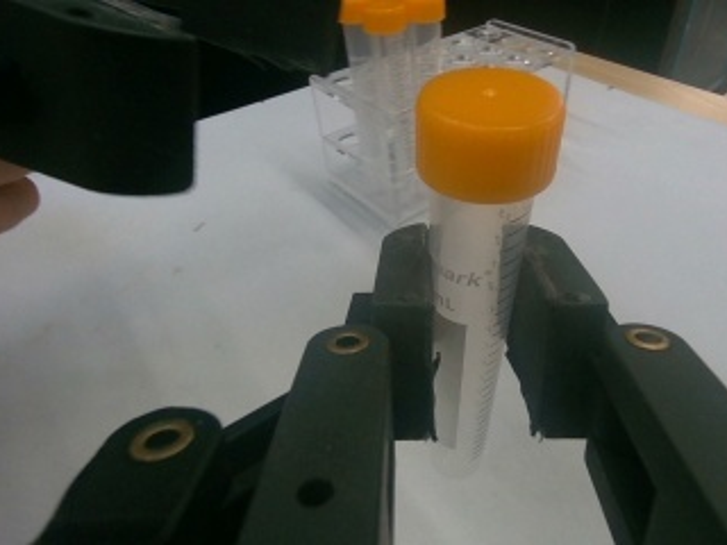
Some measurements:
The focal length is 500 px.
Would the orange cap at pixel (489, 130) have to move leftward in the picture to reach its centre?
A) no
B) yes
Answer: B
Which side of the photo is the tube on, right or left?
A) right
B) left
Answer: A
